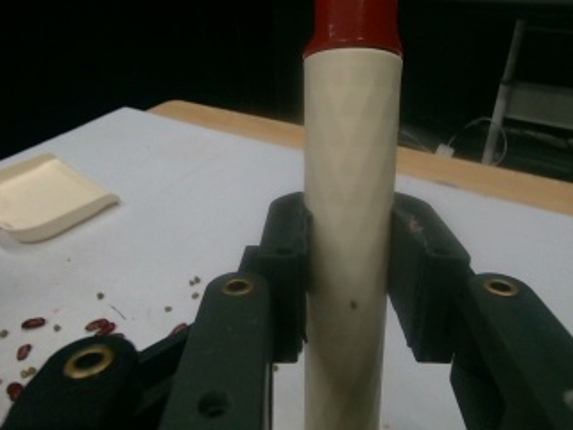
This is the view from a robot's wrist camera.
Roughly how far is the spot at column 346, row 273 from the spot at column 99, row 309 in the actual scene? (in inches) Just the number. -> 11.3
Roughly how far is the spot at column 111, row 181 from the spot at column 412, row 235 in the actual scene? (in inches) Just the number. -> 18.6
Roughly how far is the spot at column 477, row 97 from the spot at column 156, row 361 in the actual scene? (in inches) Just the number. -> 69.6
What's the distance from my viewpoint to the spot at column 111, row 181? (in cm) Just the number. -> 48.7
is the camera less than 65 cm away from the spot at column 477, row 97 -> no
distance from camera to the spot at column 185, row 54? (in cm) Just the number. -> 126.4
